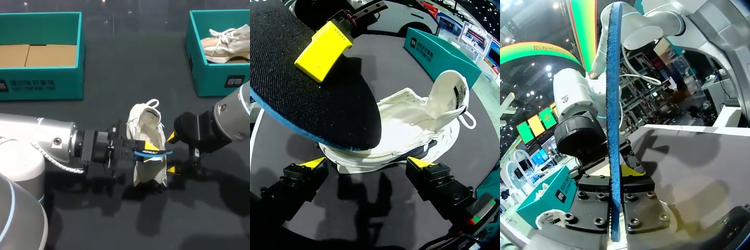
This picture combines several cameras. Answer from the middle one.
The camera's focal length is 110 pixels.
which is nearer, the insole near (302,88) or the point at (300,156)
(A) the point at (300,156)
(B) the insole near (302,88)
B
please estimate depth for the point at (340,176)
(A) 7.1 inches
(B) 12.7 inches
A
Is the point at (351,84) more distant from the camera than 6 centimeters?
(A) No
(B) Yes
B
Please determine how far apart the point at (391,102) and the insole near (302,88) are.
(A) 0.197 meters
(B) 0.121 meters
B
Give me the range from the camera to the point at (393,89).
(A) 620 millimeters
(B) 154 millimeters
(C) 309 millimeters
C
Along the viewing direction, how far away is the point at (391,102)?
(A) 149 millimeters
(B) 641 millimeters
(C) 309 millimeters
A
